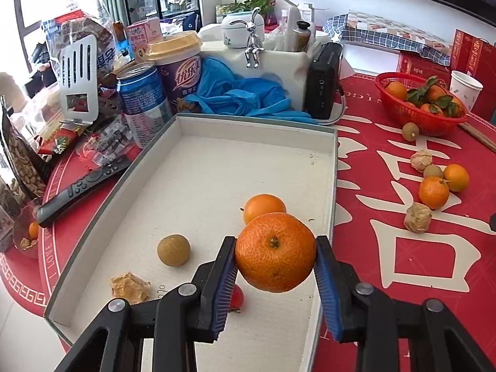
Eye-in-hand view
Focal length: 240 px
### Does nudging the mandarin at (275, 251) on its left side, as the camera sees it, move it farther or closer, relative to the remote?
Farther.

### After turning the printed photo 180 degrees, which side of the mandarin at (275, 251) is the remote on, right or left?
Right.

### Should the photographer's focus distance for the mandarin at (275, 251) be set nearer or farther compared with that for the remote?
Nearer.

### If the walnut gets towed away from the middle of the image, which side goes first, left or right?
Left.

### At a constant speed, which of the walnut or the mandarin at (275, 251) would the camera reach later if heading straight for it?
The walnut.

